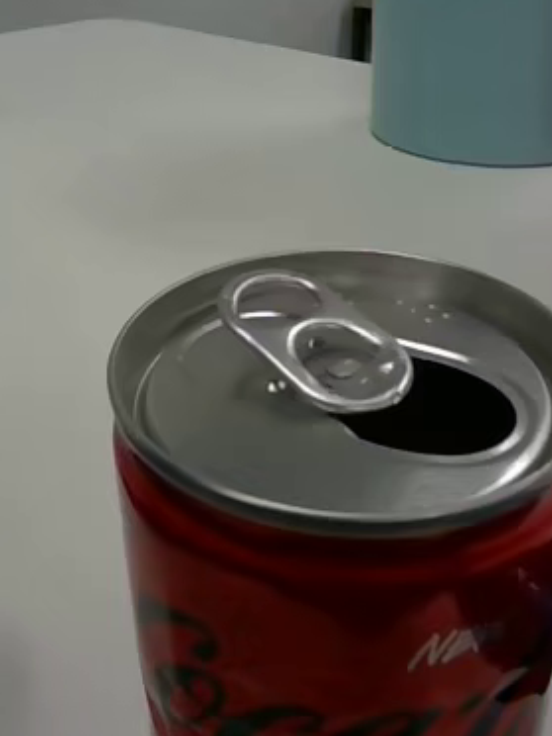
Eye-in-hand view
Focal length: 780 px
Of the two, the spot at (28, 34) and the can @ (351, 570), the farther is the spot at (28, 34).
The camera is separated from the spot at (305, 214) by 15.1 inches.
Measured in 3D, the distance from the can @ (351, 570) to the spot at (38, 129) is 20.2 inches.
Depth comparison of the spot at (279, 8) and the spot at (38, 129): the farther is the spot at (279, 8).
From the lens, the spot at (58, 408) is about 9.9 inches away.
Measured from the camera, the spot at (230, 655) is 3.1 inches away.
